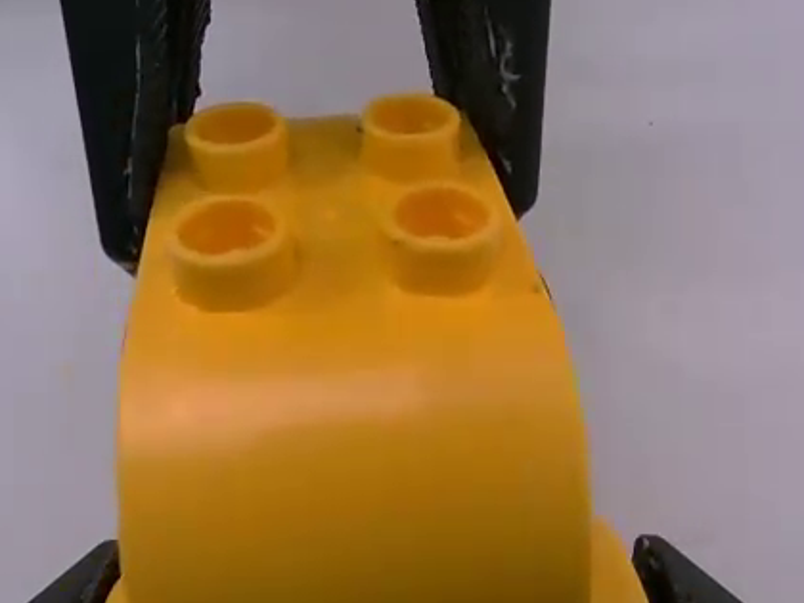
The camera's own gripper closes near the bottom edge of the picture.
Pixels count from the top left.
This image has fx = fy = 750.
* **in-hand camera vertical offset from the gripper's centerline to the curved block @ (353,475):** up 1.5 in
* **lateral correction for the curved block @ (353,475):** left 0.1 in
